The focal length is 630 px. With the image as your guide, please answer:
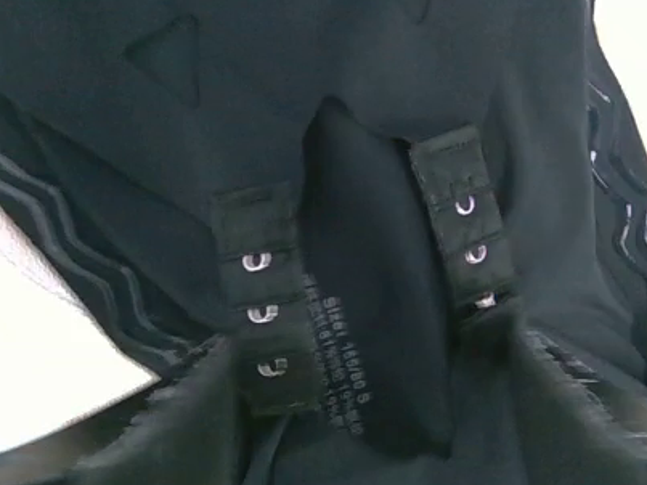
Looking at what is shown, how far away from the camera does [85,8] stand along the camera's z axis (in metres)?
0.140

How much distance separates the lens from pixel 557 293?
158 millimetres

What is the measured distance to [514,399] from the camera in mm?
129

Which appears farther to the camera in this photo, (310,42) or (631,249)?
(631,249)

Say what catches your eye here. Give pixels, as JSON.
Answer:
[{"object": "hook bands", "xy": [467, 224]}]

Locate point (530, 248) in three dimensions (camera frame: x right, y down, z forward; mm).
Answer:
(52, 1, 153)

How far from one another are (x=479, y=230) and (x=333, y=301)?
38mm

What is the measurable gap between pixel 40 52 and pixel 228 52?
3.9 cm

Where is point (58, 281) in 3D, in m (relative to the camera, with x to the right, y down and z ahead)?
(-0.067, 0.010, 0.166)

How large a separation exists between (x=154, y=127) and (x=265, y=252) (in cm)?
3.8

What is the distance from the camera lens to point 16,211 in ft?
0.480

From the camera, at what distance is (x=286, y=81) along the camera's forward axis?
0.146m

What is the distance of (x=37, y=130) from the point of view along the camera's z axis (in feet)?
0.473

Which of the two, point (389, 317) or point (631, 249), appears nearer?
point (389, 317)

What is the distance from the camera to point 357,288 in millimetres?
146

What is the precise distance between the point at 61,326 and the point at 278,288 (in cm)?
6.7

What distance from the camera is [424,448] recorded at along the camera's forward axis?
153 millimetres

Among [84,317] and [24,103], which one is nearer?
[24,103]
